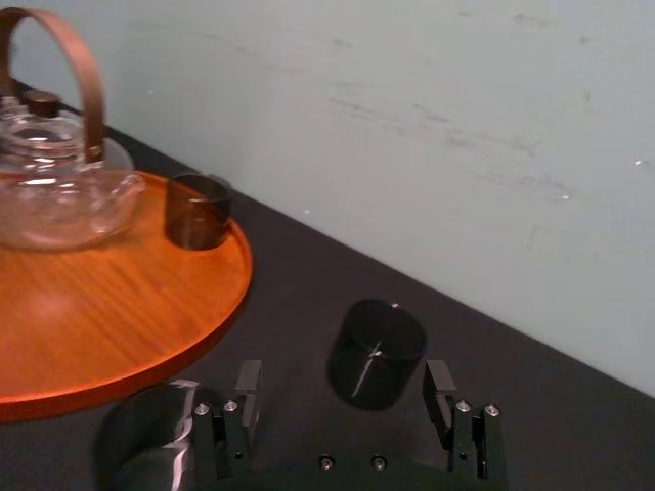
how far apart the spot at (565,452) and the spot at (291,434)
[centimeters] I get 22.8 cm.
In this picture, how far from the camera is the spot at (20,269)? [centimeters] I'd say 33.0 cm.
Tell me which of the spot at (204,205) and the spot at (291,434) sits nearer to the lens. The closer one is the spot at (291,434).
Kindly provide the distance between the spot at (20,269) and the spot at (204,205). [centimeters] My estimate is 15.9 cm.
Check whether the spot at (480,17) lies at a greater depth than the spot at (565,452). Yes
